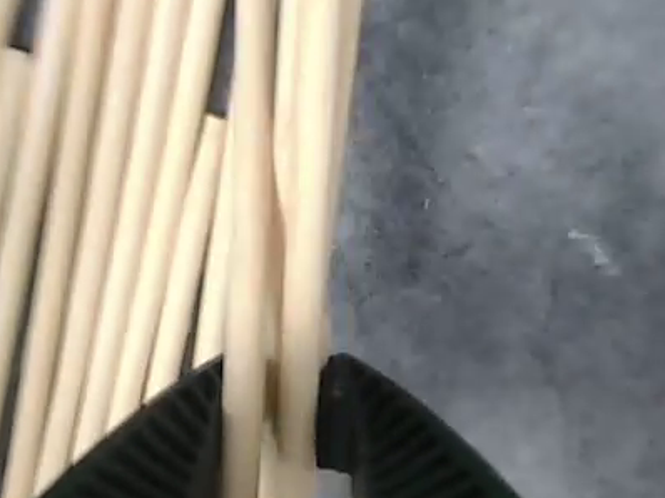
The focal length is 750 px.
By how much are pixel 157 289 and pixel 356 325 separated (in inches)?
1.60

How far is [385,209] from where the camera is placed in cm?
14.8

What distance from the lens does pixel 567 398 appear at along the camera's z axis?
163 millimetres

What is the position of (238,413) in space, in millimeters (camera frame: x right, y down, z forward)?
(-14, 25, 113)

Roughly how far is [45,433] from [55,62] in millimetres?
74

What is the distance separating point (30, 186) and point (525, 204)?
0.094 metres

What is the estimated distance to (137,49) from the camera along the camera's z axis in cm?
13.5

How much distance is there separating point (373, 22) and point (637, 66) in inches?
1.97

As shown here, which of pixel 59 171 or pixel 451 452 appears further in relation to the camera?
pixel 59 171

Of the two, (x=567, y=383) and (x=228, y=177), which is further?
(x=567, y=383)

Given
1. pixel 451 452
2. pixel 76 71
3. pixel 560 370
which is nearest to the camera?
pixel 451 452

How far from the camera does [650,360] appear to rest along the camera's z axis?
0.160 m

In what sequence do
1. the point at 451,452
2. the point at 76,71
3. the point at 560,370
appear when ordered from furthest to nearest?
1. the point at 560,370
2. the point at 76,71
3. the point at 451,452

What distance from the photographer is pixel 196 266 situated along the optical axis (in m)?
0.146

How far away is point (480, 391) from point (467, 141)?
0.055m

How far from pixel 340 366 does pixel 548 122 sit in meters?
0.061

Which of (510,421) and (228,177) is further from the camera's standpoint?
(510,421)

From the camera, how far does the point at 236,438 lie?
11.2 cm

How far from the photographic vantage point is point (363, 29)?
137 millimetres

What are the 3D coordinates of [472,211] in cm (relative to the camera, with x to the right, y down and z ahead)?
(2.8, -0.7, 14.9)

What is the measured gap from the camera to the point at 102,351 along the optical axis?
5.84 inches

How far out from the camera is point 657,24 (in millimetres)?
138

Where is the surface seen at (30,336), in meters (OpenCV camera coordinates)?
(-0.059, 0.017, 0.150)
